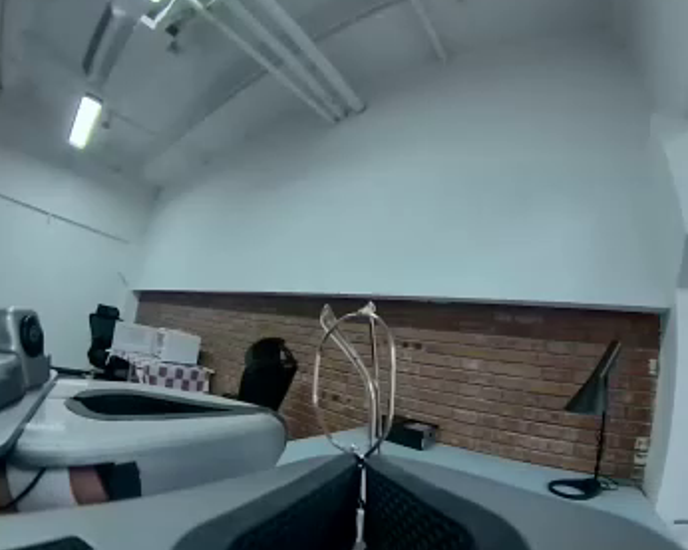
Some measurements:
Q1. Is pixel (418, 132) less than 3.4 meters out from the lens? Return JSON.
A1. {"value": true}

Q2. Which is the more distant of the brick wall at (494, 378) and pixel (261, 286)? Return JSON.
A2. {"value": "pixel (261, 286)"}

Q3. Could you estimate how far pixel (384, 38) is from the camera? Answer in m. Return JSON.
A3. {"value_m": 1.84}

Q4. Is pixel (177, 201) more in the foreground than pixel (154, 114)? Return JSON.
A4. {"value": false}

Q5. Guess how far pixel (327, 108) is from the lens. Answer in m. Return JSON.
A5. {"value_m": 2.18}

